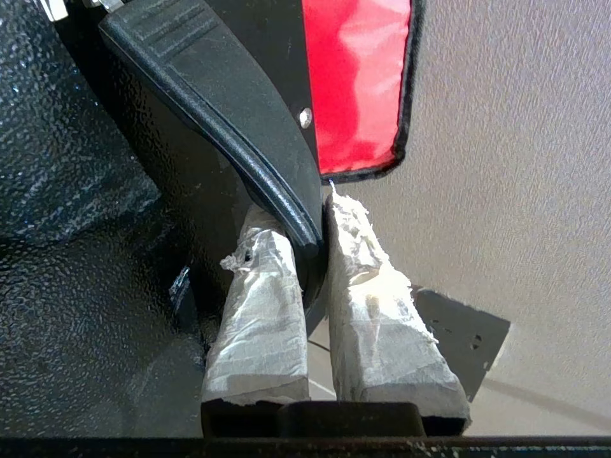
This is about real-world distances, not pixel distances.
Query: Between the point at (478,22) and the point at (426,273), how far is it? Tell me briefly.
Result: About 24.2 centimetres.
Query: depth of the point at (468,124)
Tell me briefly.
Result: Its depth is about 31.3 centimetres.
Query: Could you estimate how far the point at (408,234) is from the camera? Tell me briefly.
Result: Depth: 40.9 centimetres.
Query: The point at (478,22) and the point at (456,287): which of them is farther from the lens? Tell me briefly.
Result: The point at (456,287), by depth.
